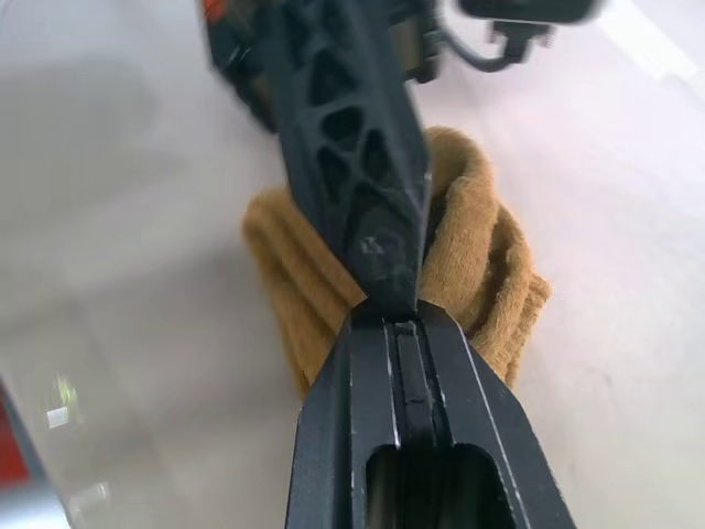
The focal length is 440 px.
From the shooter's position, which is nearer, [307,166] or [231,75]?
[307,166]

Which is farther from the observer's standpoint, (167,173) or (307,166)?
(167,173)

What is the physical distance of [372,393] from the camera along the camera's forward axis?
0.063 meters

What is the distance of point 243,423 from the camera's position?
0.127 meters

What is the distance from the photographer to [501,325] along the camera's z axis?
0.109m

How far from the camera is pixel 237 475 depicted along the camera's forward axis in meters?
0.121

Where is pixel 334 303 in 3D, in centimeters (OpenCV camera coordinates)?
(-0.3, 1.0, 10.8)

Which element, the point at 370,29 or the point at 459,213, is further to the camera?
the point at 459,213

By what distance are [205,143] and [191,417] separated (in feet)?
0.315

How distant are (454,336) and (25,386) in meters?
0.115

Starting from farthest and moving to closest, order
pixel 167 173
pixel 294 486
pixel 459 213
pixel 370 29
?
pixel 167 173 → pixel 459 213 → pixel 370 29 → pixel 294 486

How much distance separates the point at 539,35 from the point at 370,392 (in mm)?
147

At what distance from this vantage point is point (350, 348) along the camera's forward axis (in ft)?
0.234

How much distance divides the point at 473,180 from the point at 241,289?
79 millimetres

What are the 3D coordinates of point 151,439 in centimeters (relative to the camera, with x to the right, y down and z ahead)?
(-5.4, 4.8, 11.9)

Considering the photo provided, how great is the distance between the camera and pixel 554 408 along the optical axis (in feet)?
0.514

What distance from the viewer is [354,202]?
0.287 feet

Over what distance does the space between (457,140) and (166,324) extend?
10.4 cm

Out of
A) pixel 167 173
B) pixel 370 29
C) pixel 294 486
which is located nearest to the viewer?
pixel 294 486

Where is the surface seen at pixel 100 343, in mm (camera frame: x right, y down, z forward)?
(-71, 23, 125)

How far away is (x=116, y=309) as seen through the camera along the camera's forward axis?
5.10 inches

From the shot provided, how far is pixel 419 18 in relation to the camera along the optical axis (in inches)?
4.67

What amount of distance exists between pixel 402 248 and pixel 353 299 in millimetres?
24
